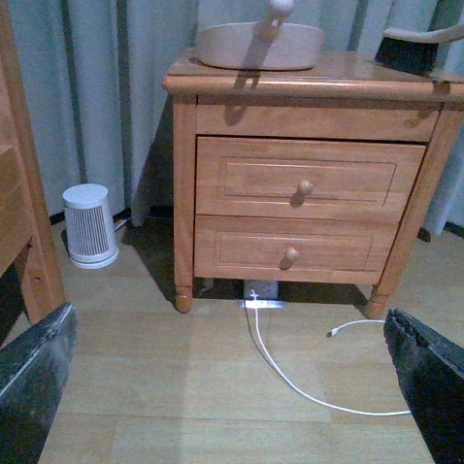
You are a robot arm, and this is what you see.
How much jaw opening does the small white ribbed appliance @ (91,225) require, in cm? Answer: 12
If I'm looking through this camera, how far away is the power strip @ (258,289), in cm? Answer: 90
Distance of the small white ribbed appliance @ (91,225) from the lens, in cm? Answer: 97
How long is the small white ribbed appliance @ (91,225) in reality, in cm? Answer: 22
